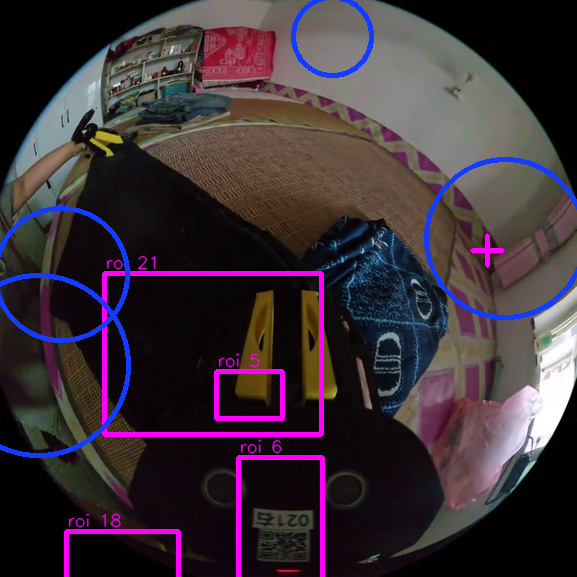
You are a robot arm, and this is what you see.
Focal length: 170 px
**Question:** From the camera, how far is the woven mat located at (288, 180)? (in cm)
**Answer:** ~36.4 cm

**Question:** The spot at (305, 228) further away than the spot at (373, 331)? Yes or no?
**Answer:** Yes

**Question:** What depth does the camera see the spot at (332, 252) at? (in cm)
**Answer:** ~22.0 cm

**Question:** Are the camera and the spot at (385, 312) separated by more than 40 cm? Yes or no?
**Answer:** No

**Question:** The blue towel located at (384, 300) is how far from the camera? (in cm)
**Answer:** ~21.1 cm

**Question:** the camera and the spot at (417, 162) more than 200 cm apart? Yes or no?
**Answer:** No

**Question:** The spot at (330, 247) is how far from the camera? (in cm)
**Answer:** ~22.3 cm

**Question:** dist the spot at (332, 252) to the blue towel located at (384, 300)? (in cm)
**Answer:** ~9.8 cm

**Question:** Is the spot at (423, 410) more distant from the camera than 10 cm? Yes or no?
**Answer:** Yes

